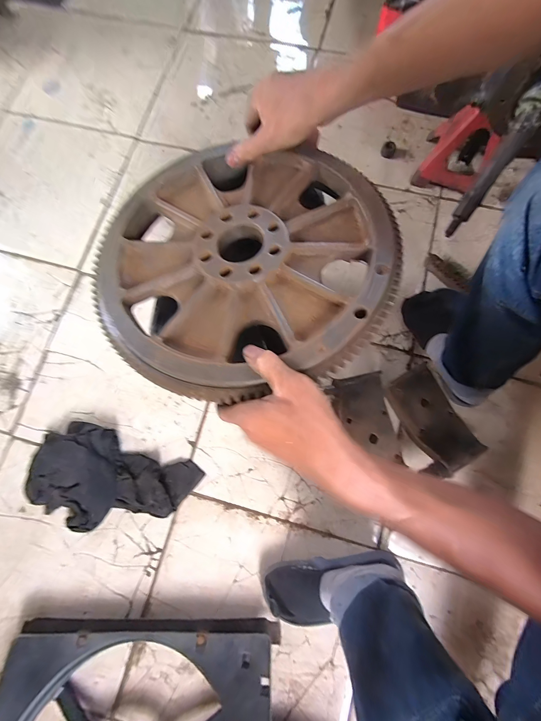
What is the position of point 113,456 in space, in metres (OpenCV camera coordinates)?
(-0.323, 0.197, 0.595)

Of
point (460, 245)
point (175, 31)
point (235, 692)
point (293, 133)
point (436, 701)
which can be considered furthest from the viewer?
point (175, 31)

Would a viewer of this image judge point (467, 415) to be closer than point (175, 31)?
Yes

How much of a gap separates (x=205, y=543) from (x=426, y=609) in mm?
430

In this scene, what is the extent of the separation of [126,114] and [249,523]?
1.07 metres

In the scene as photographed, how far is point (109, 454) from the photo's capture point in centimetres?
58.3

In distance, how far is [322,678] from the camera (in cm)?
52.2

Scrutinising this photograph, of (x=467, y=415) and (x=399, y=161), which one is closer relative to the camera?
(x=467, y=415)

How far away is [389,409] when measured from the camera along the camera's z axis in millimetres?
601

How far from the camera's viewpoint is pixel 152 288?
0.30 m

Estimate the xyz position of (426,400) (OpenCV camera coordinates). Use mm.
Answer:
(323, 82, 600)

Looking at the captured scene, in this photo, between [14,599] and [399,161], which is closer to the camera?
[14,599]

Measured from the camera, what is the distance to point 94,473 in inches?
22.70

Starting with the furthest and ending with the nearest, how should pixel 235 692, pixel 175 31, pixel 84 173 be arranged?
pixel 175 31 > pixel 84 173 > pixel 235 692

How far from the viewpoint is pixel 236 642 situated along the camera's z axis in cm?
50.1

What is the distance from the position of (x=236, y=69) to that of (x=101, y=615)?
1329mm

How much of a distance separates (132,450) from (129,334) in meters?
0.43

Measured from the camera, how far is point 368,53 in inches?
9.71

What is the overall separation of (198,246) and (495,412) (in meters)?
0.65

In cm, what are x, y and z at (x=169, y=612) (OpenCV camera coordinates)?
(-19.3, 48.2, 55.4)

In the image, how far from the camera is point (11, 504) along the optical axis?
603 millimetres

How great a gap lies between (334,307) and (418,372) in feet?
1.41

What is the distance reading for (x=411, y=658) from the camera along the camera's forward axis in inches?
10.94
